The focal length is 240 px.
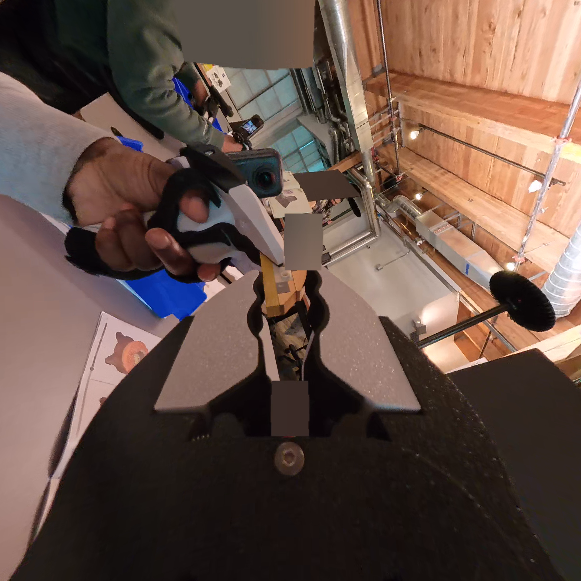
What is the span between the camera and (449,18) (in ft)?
8.830

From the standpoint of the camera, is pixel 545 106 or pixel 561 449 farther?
pixel 545 106

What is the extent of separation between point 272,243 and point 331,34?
16.347 ft

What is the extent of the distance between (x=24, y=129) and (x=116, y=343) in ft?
0.882

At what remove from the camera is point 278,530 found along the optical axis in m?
0.041

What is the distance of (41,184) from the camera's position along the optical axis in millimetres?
165

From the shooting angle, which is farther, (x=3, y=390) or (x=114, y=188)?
(x=3, y=390)

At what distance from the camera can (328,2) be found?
317.3cm

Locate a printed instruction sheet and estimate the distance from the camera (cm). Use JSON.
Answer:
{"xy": [103, 355], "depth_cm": 32.2}

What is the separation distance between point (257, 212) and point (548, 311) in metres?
1.778

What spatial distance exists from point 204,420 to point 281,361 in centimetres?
293.6

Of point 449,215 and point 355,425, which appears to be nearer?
point 355,425

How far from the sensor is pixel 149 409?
0.203 ft

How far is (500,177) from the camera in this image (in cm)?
311.8

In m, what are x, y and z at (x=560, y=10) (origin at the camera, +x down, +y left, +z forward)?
(-2.139, -2.060, 1.860)

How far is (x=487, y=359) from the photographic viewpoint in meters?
4.997

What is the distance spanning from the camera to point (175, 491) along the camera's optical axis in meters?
0.045

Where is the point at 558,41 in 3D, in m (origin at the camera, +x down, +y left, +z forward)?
(-2.012, -2.159, 1.966)
